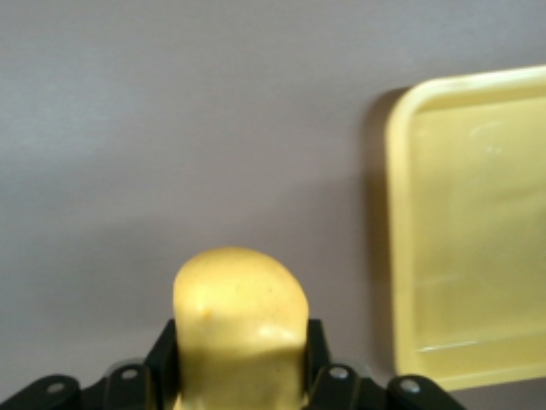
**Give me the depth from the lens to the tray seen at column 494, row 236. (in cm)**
About 33.2 cm

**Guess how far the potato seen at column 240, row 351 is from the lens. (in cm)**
About 13.0 cm

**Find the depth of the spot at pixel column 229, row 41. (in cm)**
About 28.5 cm

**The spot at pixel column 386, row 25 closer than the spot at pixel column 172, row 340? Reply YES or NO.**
NO

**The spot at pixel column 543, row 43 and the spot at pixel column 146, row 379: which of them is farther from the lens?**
The spot at pixel column 543, row 43

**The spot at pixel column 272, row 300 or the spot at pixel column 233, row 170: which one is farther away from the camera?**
The spot at pixel column 233, row 170

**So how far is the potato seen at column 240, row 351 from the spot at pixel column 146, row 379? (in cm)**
About 3.1 cm

